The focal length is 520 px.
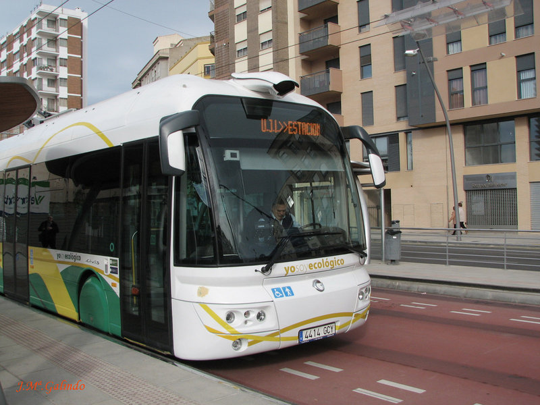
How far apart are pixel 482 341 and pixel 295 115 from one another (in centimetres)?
399

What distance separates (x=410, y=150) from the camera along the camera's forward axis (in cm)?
3256

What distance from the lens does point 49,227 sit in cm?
848

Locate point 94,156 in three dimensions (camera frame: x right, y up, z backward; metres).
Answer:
(-2.48, 0.64, -7.30)

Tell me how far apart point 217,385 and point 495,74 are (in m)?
27.8

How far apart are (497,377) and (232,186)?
3.47m

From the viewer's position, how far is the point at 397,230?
47.7 ft

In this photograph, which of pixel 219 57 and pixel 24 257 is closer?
pixel 24 257

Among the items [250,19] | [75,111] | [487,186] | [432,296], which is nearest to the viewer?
[75,111]

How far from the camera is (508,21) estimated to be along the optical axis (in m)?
27.3

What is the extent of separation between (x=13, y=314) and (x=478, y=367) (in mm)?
7086

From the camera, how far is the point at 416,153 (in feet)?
105

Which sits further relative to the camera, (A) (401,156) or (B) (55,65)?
(B) (55,65)

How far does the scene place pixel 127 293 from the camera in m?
6.33

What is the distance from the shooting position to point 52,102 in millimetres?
78438

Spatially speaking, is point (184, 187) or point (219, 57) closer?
point (184, 187)

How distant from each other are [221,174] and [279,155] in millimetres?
819

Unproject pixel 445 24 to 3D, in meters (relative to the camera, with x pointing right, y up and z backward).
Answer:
(5.42, 5.49, -15.98)

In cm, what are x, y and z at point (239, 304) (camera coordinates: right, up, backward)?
(-31, -103, -520)

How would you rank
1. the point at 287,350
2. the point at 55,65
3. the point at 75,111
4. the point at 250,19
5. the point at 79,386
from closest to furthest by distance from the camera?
1. the point at 79,386
2. the point at 287,350
3. the point at 75,111
4. the point at 250,19
5. the point at 55,65

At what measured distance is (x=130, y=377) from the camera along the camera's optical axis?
16.6ft

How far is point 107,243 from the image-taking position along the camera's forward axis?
22.4ft

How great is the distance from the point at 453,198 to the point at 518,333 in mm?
21922
